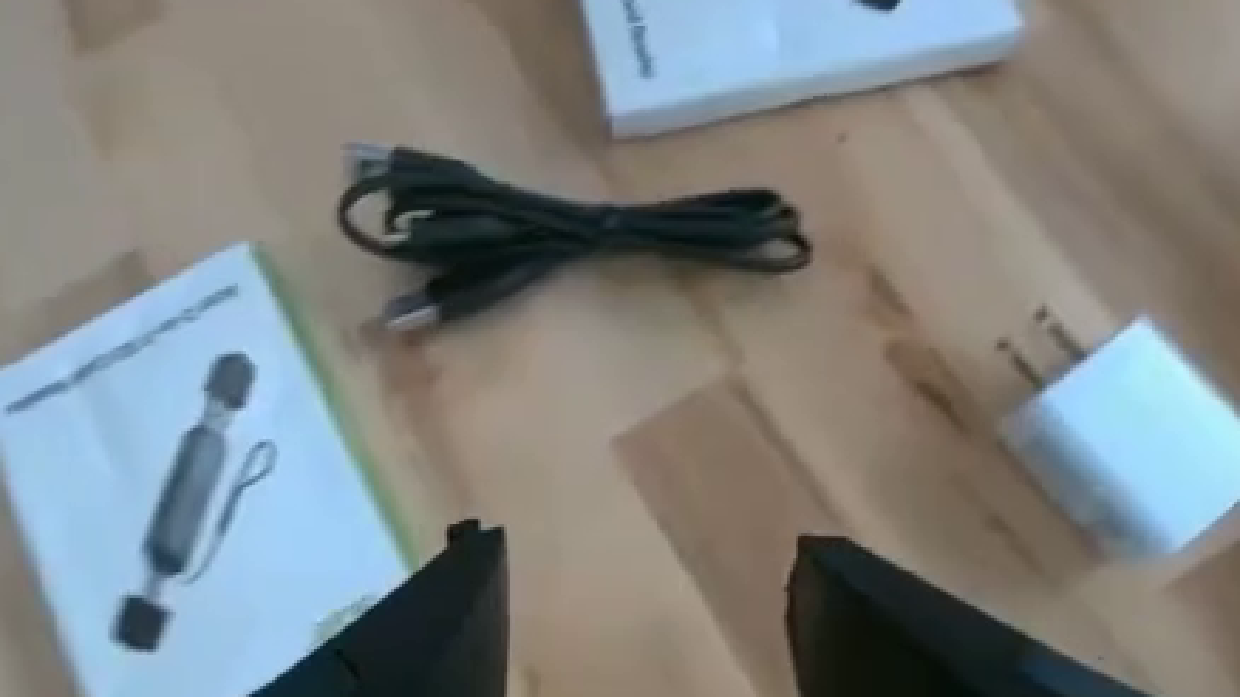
The width of the white charger seen at <1136, 443> is 4.1 centimeters.
